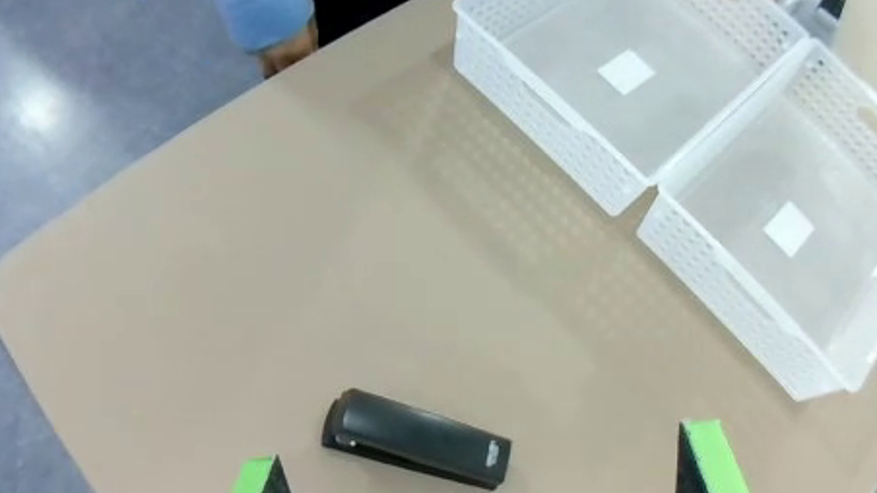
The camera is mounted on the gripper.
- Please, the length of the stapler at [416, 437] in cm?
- Maybe 11.6 centimeters.
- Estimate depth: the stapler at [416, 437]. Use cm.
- Looks like 41.4 centimeters.
